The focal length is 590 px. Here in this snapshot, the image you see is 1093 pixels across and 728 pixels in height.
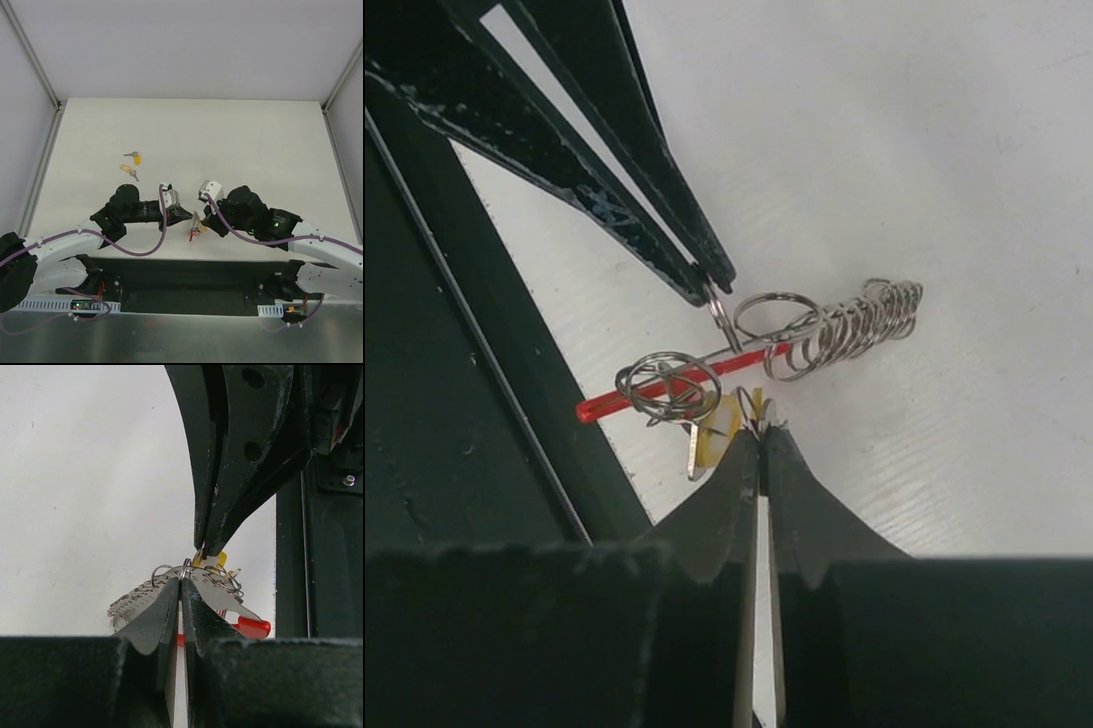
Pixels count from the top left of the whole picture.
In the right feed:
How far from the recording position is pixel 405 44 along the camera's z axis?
8.5cm

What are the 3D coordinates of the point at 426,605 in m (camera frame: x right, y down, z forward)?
(-0.016, 0.013, 0.032)

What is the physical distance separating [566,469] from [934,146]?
23.1 centimetres

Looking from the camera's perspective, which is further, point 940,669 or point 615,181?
point 615,181

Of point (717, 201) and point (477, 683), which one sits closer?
point (477, 683)

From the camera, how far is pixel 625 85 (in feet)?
0.323

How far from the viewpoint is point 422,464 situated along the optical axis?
290 millimetres

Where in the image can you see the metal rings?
[855,323]

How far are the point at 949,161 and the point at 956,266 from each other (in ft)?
0.163

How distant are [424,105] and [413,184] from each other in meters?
0.253

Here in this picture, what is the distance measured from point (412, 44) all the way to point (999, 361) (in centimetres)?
24.2

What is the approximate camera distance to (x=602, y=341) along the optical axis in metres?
0.286

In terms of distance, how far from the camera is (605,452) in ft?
0.932

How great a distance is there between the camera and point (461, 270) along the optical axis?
0.992 feet

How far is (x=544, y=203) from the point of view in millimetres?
297

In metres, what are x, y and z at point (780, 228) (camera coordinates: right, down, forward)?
(0.025, -0.064, 0.277)

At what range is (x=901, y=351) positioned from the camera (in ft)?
0.866

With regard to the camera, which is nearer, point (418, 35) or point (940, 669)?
point (940, 669)
